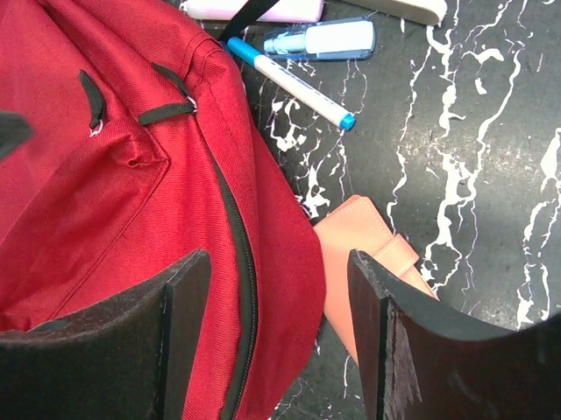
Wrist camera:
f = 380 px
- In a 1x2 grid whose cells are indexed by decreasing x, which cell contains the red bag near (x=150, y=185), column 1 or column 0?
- column 1
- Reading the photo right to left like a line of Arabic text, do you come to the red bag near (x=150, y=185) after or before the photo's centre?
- after
